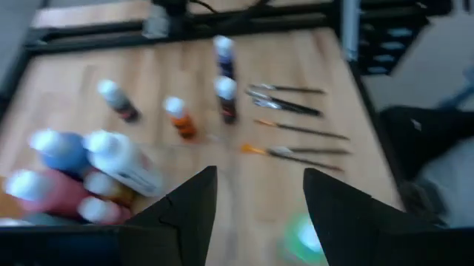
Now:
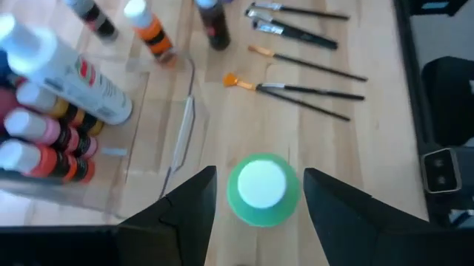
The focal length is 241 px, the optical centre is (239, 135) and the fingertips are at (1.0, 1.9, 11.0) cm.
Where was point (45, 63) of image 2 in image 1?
[121, 160]
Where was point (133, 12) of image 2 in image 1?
[173, 108]
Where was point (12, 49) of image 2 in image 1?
[102, 154]
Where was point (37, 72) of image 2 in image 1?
[114, 167]
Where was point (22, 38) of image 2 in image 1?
[110, 144]
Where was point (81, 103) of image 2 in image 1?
[136, 185]
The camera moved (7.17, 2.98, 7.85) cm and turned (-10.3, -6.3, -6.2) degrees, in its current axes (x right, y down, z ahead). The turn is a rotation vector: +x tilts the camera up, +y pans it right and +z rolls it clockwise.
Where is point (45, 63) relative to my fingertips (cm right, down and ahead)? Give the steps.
Same point in image 1: (121, 160)
Lens distortion: small
Without the rotation = (121, 160) rotated by (10.3, 6.3, 6.2) degrees = (152, 105)
Disparity in x = 152 - 45 = 107 px
Pixels from centre = 152 - 239 = -87 px
Depth = (focal length · move right - pixels from centre · move ahead) / disparity = (241 · 7.17 - (-87) · 7.85) / 107 = (1727.97 - (-682.95)) / 107 = 2410.92 / 107 = 22.5 cm
Right of the camera ≈ -18.4 cm
Down from the camera ≈ -6.8 cm
Offset = (right, down, depth) - fingertips = (-18.4, -6.8, 22.5) - (1.0, 1.9, 11.0) = (-19.4, -8.7, 11.5) cm
Would closing now pinch that exact spot? no
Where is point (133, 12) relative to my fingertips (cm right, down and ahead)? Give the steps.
Same point in image 1: (173, 108)
Lens distortion: small
Without the rotation = (173, 108) rotated by (10.3, 6.3, 6.2) degrees = (204, 58)
Disparity in x = 204 - 133 = 71 px
Pixels from centre = 204 - 239 = -35 px
Depth = (focal length · move right - pixels from centre · move ahead) / disparity = (241 · 7.17 - (-35) · 7.85) / 71 = (1727.97 - (-274.75)) / 71 = 2002.72 / 71 = 28.2 cm
Right of the camera ≈ -12.5 cm
Down from the camera ≈ -14.6 cm
Offset = (right, down, depth) - fingertips = (-12.5, -14.6, 28.2) - (1.0, 1.9, 11.0) = (-13.5, -16.5, 17.2) cm
Would closing now pinch that exact spot? no
